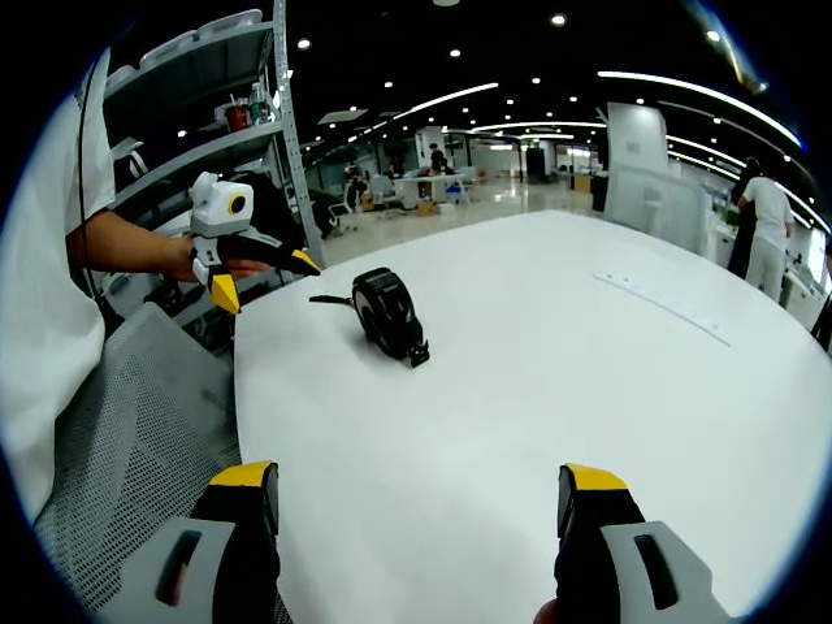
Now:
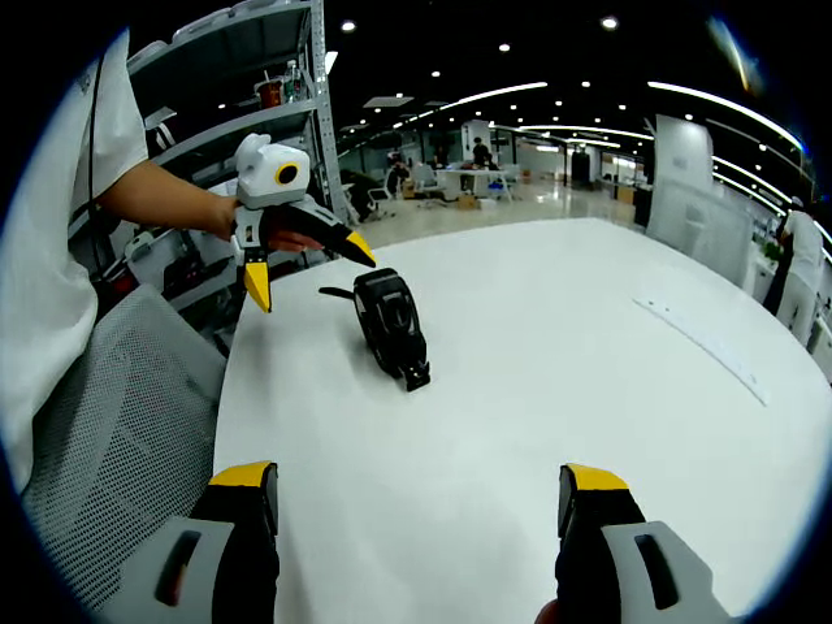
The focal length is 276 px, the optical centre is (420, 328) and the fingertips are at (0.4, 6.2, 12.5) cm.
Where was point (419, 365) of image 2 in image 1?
[418, 344]
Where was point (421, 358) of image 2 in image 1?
[419, 339]
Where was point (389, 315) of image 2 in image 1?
[390, 303]
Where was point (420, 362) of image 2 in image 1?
[419, 342]
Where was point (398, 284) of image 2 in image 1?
[393, 278]
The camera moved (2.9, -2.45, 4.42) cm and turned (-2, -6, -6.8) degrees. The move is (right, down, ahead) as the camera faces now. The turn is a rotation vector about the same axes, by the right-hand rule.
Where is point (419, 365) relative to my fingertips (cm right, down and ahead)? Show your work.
Same point in image 1: (418, 344)
Lens distortion: small
Corrected for the turn = (418, 344) rotated by (2, 6, 6.8) degrees = (446, 336)
Shift in y = 336 - 365 = -29 px
Pixels from centre = 336 - 328 = 8 px
Depth = (focal length * move down - pixels from centre * move ahead) / shift = (276 * (-2.45) - 8 * 4.42) / (-29) = (-676.2 - 35.36) / (-29) = -711.56 / (-29) = 24.5 cm
Right of the camera = (x - centre x) * depth / focal length = (419 - 420) * 24.5 / 276 = -0.1 cm
Down from the camera = (y - centre y) * depth / focal length = (365 - 328) * 24.5 / 276 = 3.3 cm
From the fingertips = (right, down, depth) - fingertips = (-0.1, 3.3, 24.5) - (0.4, 6.2, 12.5) = (-0.5, -2.9, 12.0) cm
Between the fingers? no
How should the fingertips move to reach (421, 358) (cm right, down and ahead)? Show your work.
Same point in image 1: (419, 339)
Lens distortion: small
Corrected for the turn = (419, 339) rotated by (2, 6, 6.8) degrees = (447, 331)
Shift in y = 331 - 358 = -27 px
Pixels from centre = 331 - 328 = 3 px
Depth = (focal length * move down - pixels from centre * move ahead) / shift = (276 * (-2.45) - 3 * 4.42) / (-27) = (-676.2 - 13.26) / (-27) = -689.46 / (-27) = 25.5 cm
Right of the camera = (x - centre x) * depth / focal length = (421 - 420) * 25.5 / 276 = 0.1 cm
Down from the camera = (y - centre y) * depth / focal length = (358 - 328) * 25.5 / 276 = 2.8 cm
From the fingertips = (right, down, depth) - fingertips = (0.1, 2.8, 25.5) - (0.4, 6.2, 12.5) = (-0.3, -3.4, 13.0) cm
Between the fingers? no
